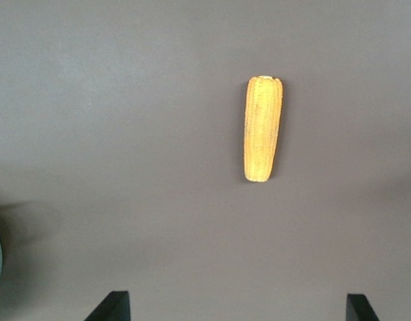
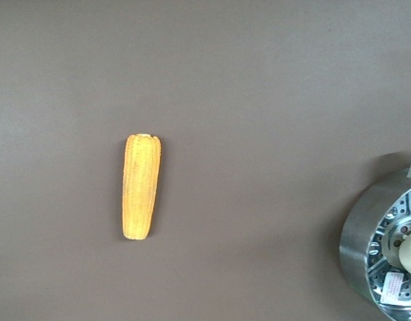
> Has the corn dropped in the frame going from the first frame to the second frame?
yes
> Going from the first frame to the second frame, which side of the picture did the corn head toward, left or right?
left
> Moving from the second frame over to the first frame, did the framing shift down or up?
down
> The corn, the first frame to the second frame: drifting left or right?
left
